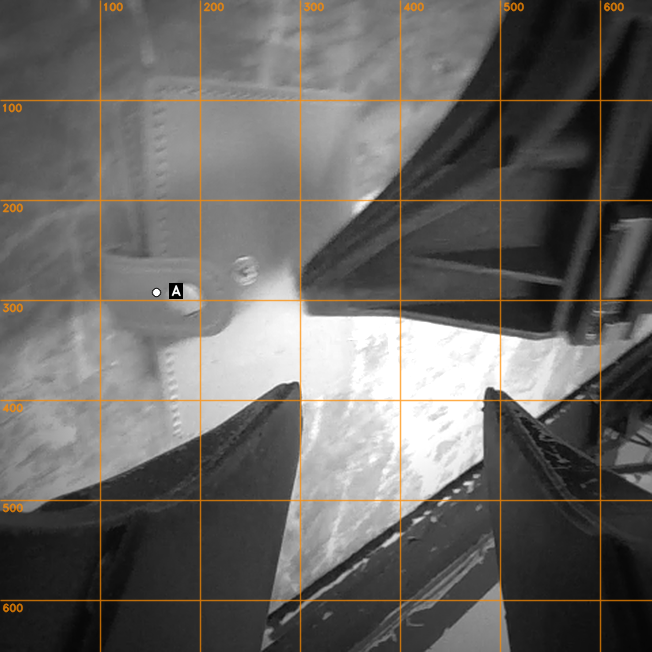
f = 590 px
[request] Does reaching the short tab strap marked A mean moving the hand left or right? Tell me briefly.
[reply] From what I can see, left.
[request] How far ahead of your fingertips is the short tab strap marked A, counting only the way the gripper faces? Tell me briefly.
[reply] 21 millimetres ahead.
